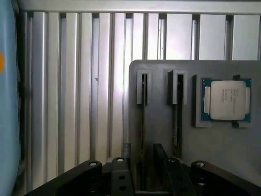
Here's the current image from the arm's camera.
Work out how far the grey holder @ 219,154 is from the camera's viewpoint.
0.19 metres
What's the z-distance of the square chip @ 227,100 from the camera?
0.17 metres
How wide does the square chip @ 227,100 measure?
0.05 metres
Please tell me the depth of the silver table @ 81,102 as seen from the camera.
0.20 metres
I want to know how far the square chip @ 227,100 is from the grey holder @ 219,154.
0.07 metres
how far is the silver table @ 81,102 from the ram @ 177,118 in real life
0.12 metres
